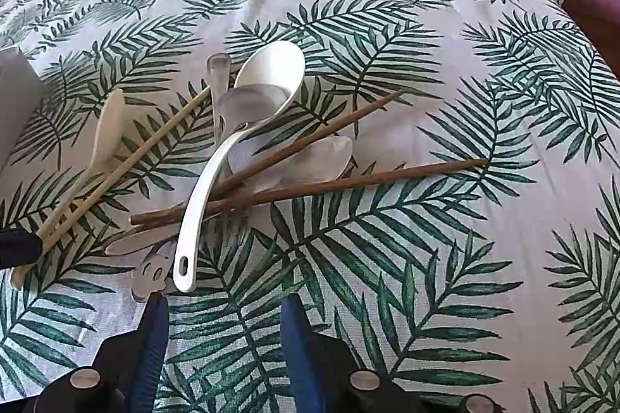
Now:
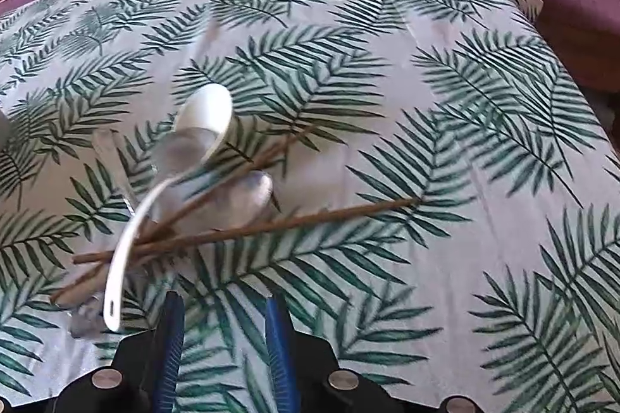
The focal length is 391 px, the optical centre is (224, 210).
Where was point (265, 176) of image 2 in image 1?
[341, 132]
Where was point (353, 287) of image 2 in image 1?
[438, 241]
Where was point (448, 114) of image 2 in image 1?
[503, 85]
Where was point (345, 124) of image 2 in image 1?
[408, 88]
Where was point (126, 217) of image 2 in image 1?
[189, 172]
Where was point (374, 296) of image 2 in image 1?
[459, 250]
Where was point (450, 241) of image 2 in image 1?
[519, 200]
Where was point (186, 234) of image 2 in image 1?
[264, 189]
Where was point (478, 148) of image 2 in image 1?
[533, 117]
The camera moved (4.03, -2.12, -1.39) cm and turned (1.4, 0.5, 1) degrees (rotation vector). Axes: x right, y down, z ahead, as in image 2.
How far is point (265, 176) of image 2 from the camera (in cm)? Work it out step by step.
In image 1: (341, 132)
Lens distortion: small
With the camera's turn undone = (341, 132) rotated by (-1.4, -0.5, -1) degrees = (335, 140)
Disparity in x = 335 - 265 = 70 px
Pixels from centre = 335 - 224 = 111 px
Depth = (focal length * move right - pixels from centre * move ahead) / disparity = (391 * 4.03 - 111 * (-1.39)) / 70 = (1575.73 - (-154.29)) / 70 = 1730.02 / 70 = 24.7 cm
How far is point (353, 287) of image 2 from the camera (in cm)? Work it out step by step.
In image 1: (438, 241)
Lens distortion: too large to triangulate
Depth by eye ≈ 18.9 cm
